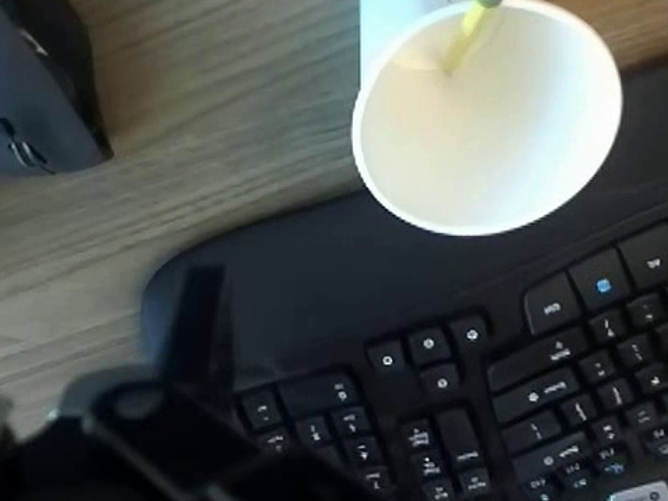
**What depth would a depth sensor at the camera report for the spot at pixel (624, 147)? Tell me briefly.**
43.9 centimetres, roughly.

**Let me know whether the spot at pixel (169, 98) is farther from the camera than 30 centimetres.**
Yes.

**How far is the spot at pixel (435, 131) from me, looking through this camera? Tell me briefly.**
Approximately 37.2 centimetres.

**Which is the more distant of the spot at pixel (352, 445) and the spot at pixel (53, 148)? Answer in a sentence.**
That's the spot at pixel (352, 445).

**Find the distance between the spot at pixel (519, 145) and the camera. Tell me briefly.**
About 35.5 centimetres.

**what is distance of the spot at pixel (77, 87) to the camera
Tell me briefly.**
Depth: 39.4 centimetres.

